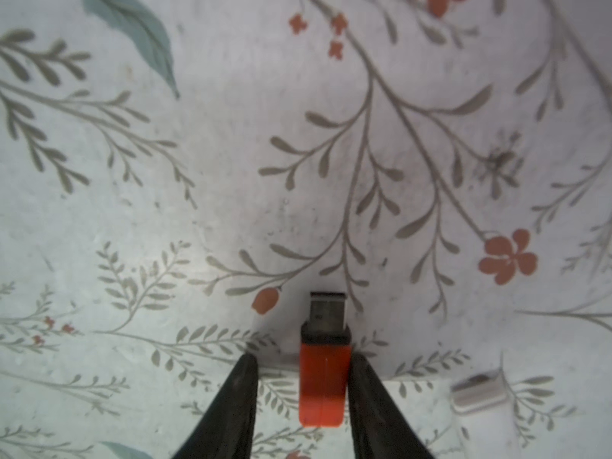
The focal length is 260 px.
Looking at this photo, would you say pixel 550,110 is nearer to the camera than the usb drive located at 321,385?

Yes

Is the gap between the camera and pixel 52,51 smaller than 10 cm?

Yes

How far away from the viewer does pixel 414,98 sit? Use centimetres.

6.7

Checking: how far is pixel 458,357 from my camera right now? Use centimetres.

9.7

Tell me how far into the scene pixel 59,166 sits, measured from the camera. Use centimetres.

7.2

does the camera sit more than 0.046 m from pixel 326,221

Yes

